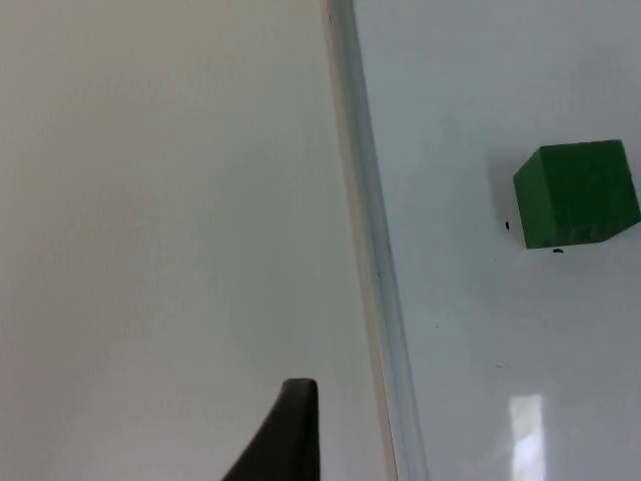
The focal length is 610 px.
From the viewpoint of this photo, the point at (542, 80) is 42.3 cm away.
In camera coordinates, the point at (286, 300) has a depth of 37.6 cm.
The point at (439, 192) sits 39.8 cm from the camera.
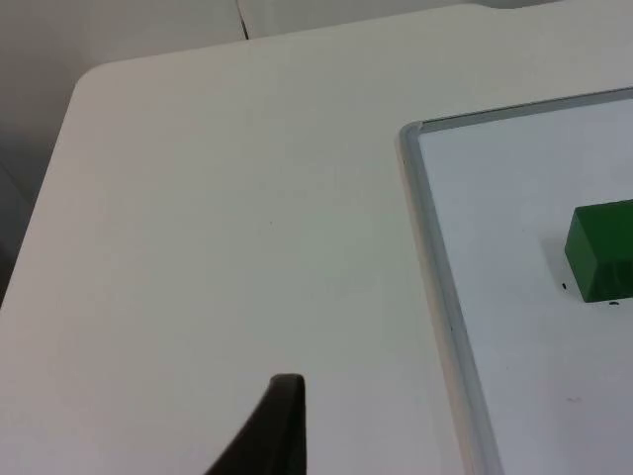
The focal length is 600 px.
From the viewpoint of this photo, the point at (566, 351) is 41.2 cm away.
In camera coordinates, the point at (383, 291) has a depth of 46.7 cm.
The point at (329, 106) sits 62.7 cm from the camera.
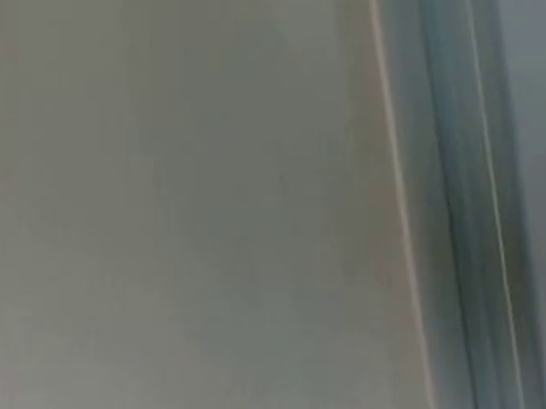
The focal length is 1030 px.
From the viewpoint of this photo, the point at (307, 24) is 15.2 cm away.
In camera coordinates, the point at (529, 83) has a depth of 15.1 cm.
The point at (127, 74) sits 15.3 cm from the camera.
